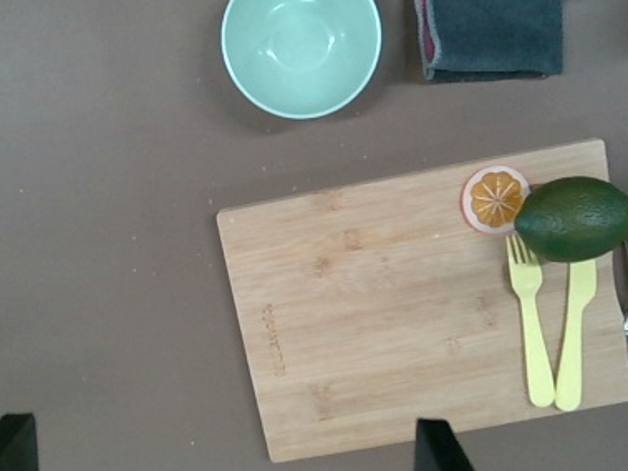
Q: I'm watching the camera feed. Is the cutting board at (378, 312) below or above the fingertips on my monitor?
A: Above.
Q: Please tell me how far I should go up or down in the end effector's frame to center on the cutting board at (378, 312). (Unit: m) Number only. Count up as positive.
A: -0.083
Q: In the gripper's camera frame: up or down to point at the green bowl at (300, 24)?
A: up
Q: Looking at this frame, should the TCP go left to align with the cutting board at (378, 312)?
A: No.
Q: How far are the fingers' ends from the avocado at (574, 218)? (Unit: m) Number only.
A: 0.398
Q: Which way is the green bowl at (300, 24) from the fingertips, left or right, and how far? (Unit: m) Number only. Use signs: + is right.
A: +0.036
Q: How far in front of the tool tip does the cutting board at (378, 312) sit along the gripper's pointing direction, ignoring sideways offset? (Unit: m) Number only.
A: 0.386
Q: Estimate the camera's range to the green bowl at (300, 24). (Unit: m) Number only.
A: 0.518
